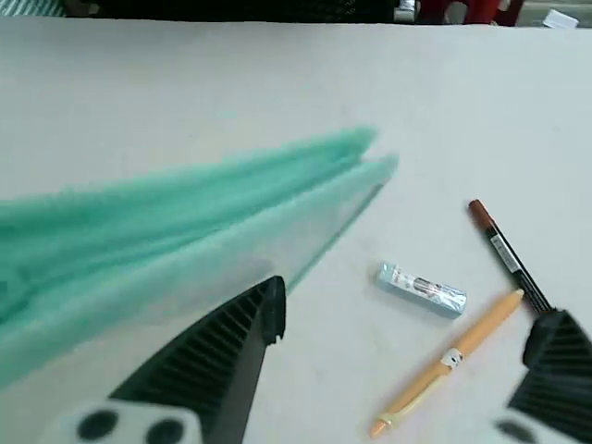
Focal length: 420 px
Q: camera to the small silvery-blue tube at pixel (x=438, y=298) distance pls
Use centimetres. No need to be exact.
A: About 27 cm.
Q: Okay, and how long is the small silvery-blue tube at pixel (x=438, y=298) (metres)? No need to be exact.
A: About 0.06 m.
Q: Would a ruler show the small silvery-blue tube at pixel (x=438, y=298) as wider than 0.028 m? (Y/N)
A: N.
